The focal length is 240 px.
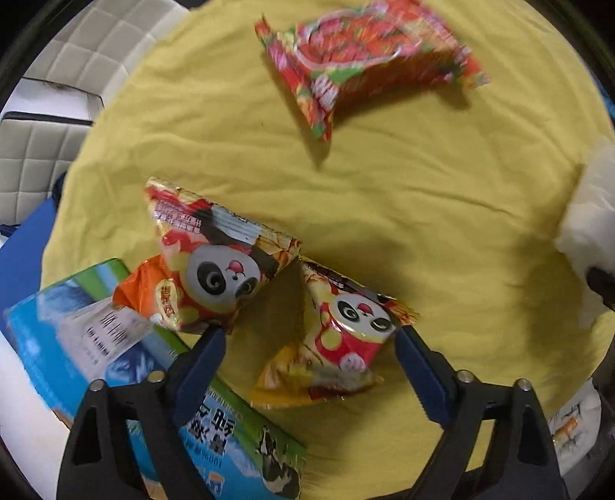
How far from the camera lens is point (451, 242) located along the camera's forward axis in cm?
9.9

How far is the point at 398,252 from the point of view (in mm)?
106

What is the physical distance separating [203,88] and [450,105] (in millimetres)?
129

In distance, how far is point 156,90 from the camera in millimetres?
95

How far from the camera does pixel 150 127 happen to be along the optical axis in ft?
0.34

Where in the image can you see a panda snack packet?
(346, 339)

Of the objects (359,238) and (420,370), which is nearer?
(420,370)

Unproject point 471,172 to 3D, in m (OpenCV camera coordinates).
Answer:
(0.079, -0.043, 0.088)

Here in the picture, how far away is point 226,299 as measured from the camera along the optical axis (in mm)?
88

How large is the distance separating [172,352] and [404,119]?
8.08 inches

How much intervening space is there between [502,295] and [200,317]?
0.512 ft

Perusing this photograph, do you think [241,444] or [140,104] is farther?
[241,444]

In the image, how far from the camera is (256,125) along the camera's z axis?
0.10 m

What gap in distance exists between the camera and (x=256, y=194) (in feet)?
0.36

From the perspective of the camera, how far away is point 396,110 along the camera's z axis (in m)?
0.09

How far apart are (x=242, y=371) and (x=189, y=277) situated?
0.10m

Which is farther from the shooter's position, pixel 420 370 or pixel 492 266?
pixel 492 266

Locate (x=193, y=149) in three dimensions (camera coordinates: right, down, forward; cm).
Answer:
(-6.2, -6.0, 10.6)
